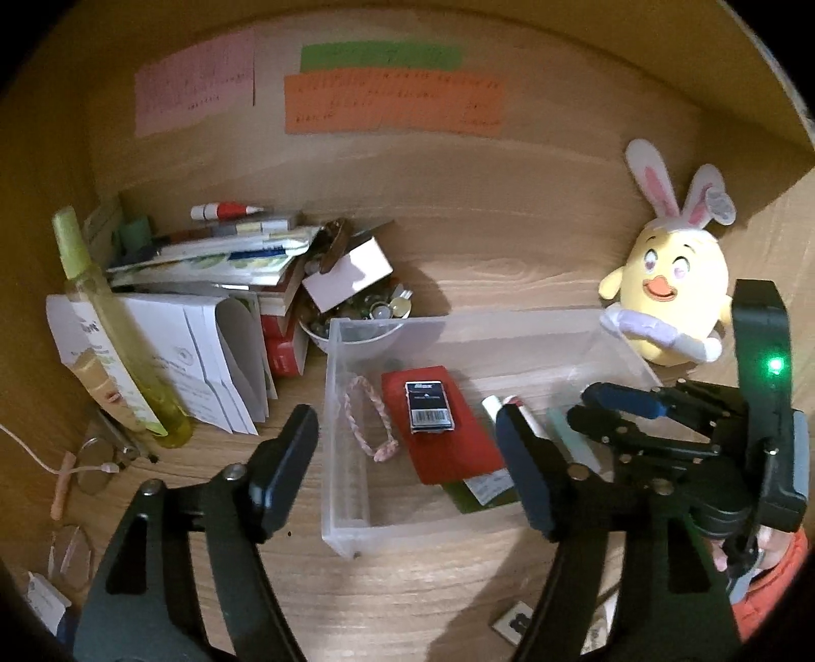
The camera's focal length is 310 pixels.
Measured point to point, the small black box at x=429, y=408 and the red packet at x=449, y=448 are 3.4 centimetres apart.
Side to side, the width of the small black box is about 2.9 centimetres.
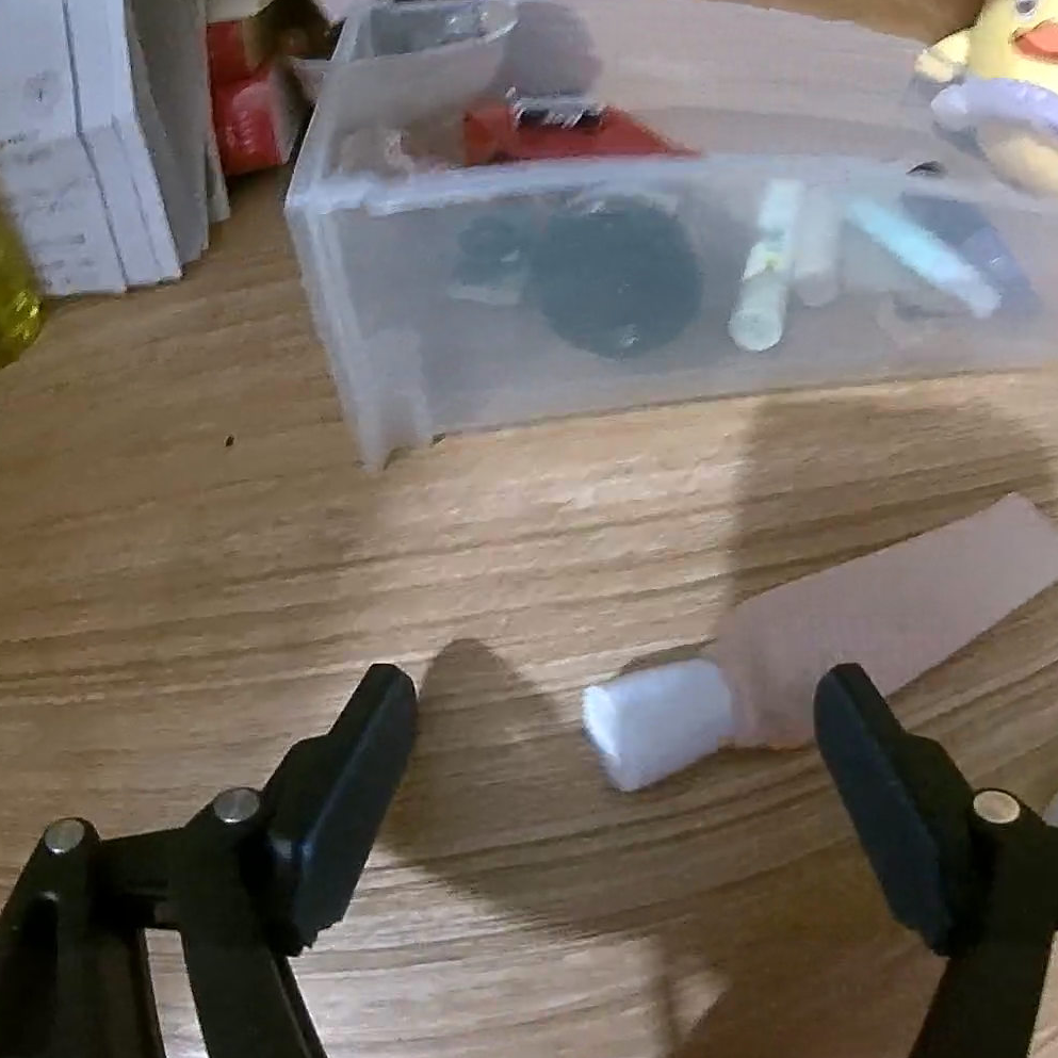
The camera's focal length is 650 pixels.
Measured point to point, the white cap at x=658, y=734 and the pink tube at x=872, y=625 are 5.7 centimetres apart.
Side to side, the width of the white cap is about 2.7 centimetres.
